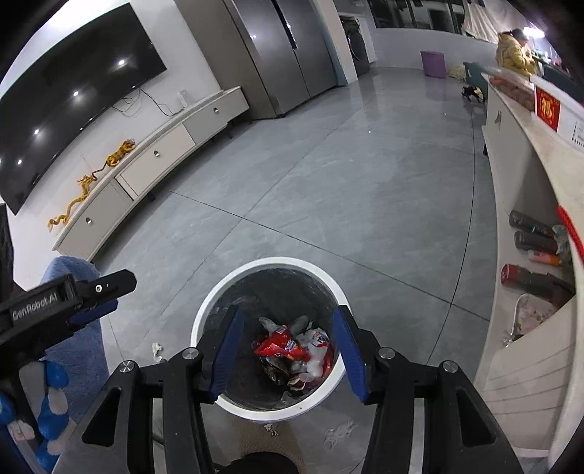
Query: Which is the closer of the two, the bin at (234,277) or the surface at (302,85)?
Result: the bin at (234,277)
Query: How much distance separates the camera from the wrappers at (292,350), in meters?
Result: 0.366 meters
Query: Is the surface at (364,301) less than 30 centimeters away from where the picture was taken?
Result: no
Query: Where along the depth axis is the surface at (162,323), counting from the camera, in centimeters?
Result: 70.2 centimeters
